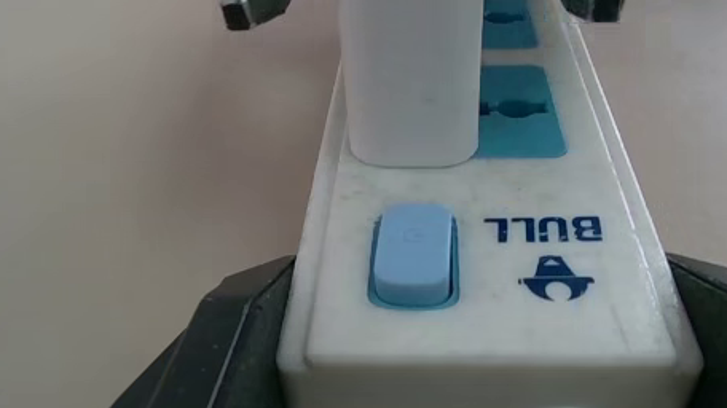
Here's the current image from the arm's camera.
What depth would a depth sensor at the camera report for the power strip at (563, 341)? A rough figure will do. 3 in
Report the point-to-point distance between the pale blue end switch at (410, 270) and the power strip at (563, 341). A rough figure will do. 1 in
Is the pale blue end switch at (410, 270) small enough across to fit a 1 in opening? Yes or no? yes
